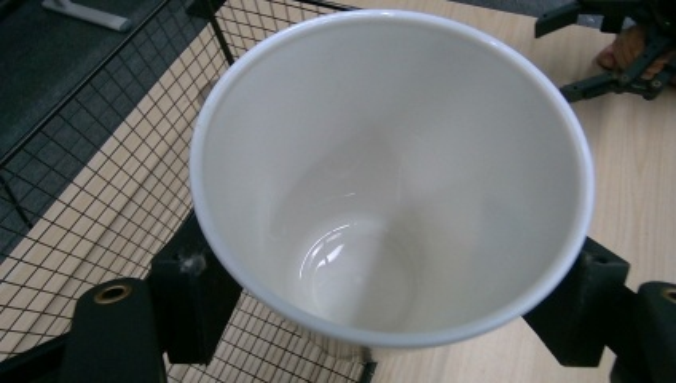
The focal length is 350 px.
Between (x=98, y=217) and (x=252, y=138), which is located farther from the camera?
(x=98, y=217)

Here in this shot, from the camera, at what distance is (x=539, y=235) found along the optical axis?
6.2 centimetres

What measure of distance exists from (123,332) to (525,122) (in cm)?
7.8

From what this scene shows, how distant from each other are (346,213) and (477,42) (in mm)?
85

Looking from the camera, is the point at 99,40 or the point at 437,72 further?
the point at 99,40

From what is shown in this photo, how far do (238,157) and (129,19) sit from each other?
5.366 feet

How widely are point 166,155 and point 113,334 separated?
1.172 feet

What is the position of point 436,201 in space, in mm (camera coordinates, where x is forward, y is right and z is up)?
(100, 28, -3)

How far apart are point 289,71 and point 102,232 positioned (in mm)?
343

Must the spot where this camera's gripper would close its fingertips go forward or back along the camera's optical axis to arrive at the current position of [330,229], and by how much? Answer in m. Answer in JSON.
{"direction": "forward", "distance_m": 0.028}

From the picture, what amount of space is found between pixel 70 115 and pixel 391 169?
134.0 cm

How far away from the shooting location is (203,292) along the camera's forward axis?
6.9 centimetres

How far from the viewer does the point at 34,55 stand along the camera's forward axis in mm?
1294

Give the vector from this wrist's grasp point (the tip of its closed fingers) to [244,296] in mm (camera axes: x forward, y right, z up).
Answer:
(177, -88, -80)

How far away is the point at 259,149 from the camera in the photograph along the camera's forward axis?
0.074m

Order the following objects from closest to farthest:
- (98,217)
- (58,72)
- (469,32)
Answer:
(469,32), (98,217), (58,72)

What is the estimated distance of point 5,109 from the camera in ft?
3.808

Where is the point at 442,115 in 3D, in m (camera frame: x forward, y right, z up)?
(0.080, 0.024, 0.018)

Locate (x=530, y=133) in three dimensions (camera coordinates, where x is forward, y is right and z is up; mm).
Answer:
(65, 36, 11)

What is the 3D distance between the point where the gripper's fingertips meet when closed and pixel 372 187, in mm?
11

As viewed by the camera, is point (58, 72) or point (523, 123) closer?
point (523, 123)

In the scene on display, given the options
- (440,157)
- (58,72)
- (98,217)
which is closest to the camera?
(440,157)

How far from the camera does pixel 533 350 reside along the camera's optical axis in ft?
0.863

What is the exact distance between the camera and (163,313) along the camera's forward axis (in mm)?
69

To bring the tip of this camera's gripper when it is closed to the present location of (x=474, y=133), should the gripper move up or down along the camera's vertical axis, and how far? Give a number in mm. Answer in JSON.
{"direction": "up", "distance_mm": 20}

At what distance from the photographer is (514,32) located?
42.4cm

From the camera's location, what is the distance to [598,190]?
12.58 inches
